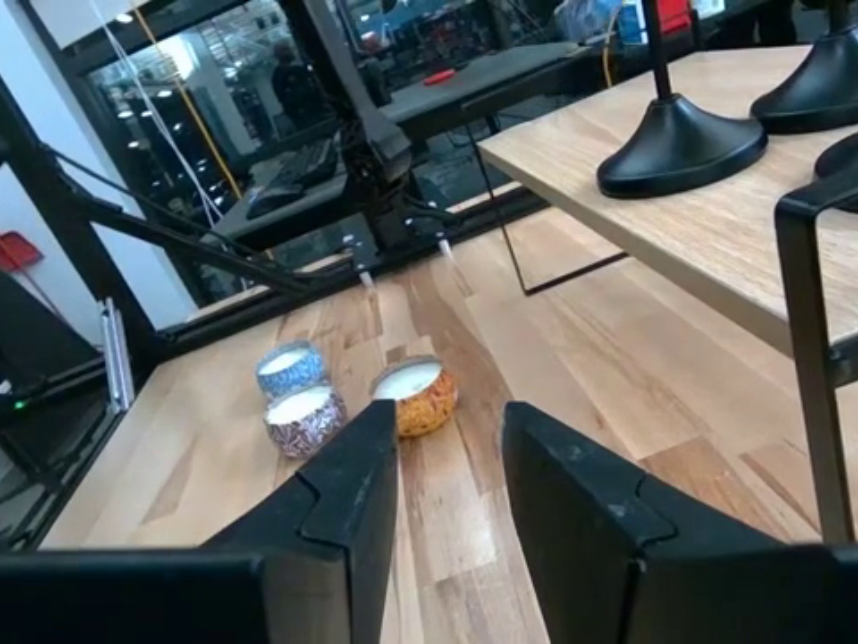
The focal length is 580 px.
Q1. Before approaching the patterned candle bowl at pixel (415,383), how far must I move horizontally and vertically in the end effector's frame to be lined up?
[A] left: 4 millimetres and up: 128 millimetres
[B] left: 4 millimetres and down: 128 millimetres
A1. B

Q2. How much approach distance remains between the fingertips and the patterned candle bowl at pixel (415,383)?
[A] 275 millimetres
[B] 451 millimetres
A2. A

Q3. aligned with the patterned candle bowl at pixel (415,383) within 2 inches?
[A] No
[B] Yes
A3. A

